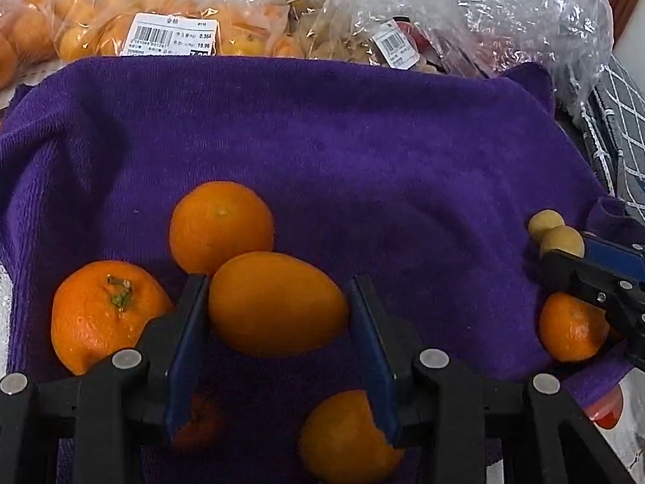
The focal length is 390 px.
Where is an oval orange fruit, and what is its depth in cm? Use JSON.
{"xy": [277, 314], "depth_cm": 10.1}
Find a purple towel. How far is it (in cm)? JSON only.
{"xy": [349, 139], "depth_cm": 22.7}
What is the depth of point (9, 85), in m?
0.208
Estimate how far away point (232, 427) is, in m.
0.115
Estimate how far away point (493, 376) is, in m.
0.141
